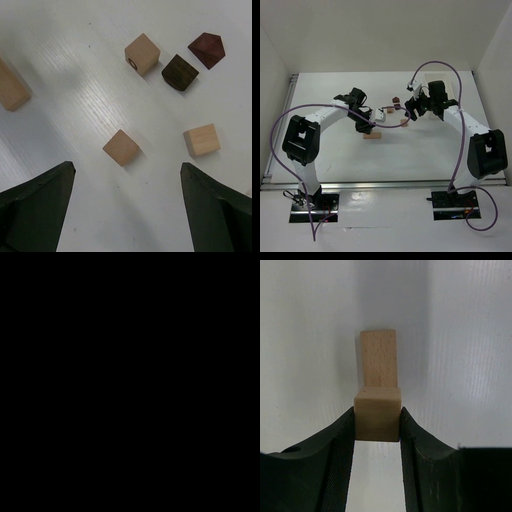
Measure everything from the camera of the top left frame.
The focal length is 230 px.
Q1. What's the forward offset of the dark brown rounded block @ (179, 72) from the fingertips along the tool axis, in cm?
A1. about 15.1 cm

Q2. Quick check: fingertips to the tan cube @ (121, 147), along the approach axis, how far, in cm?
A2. about 7.3 cm

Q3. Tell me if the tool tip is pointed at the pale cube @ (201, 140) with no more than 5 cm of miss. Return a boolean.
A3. false

